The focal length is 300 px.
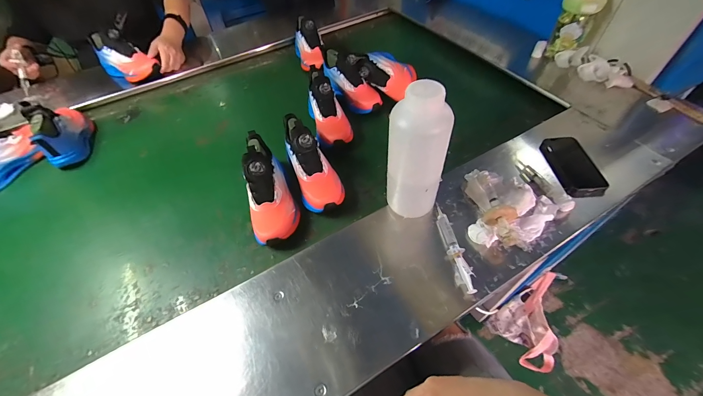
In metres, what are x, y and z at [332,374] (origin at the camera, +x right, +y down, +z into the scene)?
(-0.028, 0.251, 0.425)

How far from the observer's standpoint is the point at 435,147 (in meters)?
0.45

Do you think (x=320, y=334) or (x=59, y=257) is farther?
(x=59, y=257)

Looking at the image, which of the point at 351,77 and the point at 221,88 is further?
the point at 221,88

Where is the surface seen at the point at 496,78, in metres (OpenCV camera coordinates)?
(0.429, -0.355, 0.884)

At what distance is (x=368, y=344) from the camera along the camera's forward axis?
447mm

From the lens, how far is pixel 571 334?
1114 mm

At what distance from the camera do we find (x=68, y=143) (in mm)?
740

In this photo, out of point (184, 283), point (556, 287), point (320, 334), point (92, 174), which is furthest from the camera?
point (556, 287)

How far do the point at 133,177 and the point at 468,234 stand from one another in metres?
0.78

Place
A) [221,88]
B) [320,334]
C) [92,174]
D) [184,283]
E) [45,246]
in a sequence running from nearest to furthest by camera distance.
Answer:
[320,334]
[184,283]
[45,246]
[92,174]
[221,88]

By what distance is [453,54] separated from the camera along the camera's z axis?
0.95 m

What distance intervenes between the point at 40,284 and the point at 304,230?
1.666ft

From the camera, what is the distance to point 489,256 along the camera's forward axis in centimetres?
53.7

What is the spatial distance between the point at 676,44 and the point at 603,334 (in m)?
0.95

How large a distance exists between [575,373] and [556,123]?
84.9 cm

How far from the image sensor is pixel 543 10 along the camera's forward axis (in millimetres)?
882

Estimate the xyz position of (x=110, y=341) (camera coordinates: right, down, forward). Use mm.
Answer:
(-400, 239, 495)

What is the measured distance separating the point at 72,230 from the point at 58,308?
0.19m

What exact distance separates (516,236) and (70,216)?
948 mm

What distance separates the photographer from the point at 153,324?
1.678 ft

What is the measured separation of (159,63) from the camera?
91.8 centimetres

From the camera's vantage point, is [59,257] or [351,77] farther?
[351,77]
